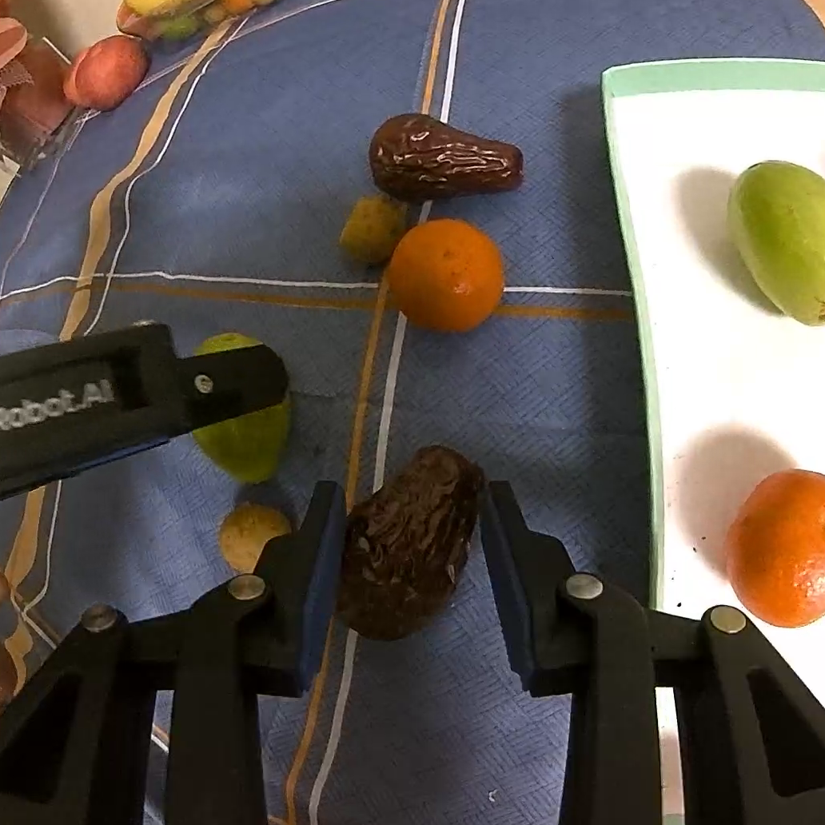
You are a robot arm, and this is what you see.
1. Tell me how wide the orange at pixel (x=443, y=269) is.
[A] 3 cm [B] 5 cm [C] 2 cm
[A]
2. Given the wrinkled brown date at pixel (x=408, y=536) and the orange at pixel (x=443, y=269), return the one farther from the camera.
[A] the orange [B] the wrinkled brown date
[A]
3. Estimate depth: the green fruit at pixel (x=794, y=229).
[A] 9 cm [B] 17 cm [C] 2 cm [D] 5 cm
[A]
